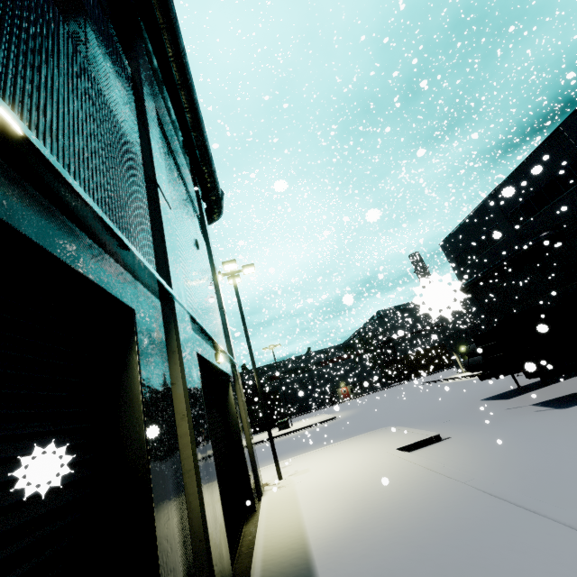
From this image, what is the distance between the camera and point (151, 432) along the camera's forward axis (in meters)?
3.14

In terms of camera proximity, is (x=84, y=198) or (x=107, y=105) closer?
(x=84, y=198)

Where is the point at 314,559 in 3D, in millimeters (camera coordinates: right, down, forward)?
(486, 5124, 5457)

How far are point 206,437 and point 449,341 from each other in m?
40.2

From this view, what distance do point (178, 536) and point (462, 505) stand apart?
555cm

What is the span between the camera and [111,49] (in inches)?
220

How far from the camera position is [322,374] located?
59.8 meters

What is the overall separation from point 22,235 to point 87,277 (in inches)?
28.9

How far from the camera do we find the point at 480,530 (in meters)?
4.82

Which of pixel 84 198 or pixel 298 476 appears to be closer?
pixel 84 198

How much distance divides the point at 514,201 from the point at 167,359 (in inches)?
1210

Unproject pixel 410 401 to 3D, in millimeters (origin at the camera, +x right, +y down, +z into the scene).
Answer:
(11300, 10467, 26688)

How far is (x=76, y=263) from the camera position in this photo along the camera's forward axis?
2580 mm

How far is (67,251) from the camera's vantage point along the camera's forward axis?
249 cm

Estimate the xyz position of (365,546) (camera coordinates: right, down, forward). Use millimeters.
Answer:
(1431, 4795, 5355)

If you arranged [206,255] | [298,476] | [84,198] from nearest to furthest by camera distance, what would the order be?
[84,198]
[298,476]
[206,255]

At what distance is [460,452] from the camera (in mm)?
9648

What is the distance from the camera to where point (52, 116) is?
280cm

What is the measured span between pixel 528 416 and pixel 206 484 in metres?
12.9

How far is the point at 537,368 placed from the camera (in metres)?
11.8

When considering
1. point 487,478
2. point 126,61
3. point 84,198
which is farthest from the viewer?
point 487,478

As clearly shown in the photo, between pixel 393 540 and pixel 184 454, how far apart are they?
14.1 ft

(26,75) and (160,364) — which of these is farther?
(160,364)
